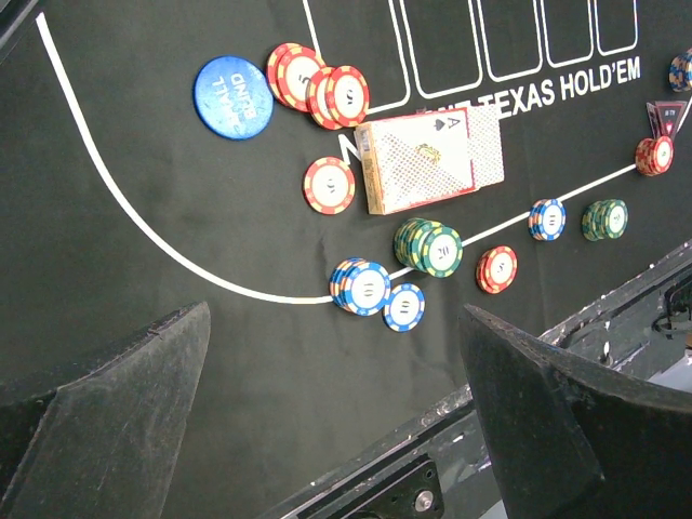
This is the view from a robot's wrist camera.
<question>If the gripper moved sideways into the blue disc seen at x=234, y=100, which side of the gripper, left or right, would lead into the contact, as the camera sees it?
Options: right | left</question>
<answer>left</answer>
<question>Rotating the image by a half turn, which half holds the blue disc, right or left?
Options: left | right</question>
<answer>right</answer>
